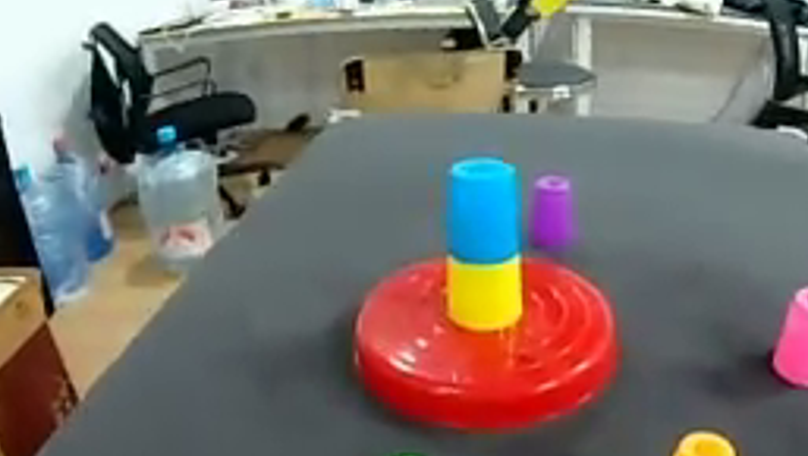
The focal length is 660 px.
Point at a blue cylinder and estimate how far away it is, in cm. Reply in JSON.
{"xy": [485, 202], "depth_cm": 38.7}
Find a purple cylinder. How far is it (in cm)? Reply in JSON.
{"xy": [554, 228], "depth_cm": 56.3}
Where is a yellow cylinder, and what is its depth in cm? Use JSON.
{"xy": [485, 297], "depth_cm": 41.4}
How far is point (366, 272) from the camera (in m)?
0.552
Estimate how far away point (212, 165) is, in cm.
204.3
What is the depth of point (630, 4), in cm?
210.0
